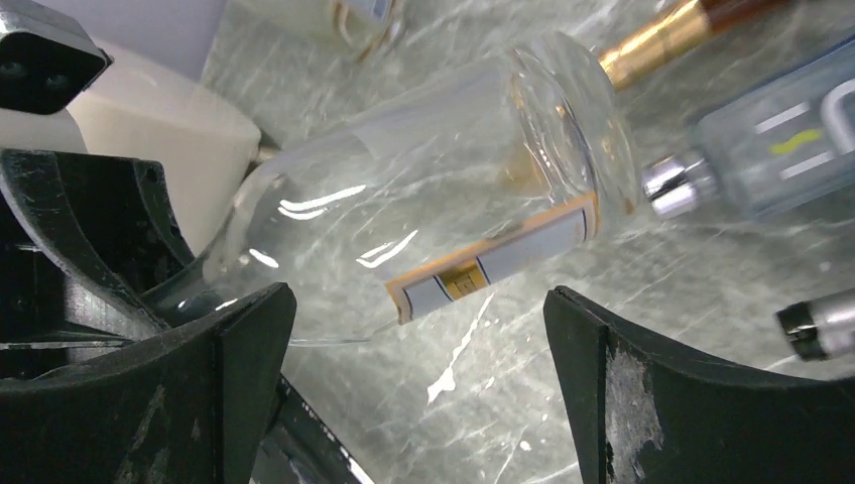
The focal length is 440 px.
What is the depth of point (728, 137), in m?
0.207
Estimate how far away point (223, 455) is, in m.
0.101
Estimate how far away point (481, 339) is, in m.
0.355
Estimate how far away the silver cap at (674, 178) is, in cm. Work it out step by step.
Real size ≈ 3.2 cm
Edge pixels: (667, 156), (685, 212)
Size in the image = √((685 - 667)² + (212 - 156)²) = 59 px
Depth = focal length × real size / size in the image = 440 × 3.2 / 59 = 23.9 cm
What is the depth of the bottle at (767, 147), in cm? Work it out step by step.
Real size ≈ 5.8 cm
Edge pixels: (740, 96), (798, 205)
Size in the image = √((798 - 740)² + (205 - 96)²) = 123 px
Depth = focal length × real size / size in the image = 440 × 5.8 / 123 = 20.7 cm
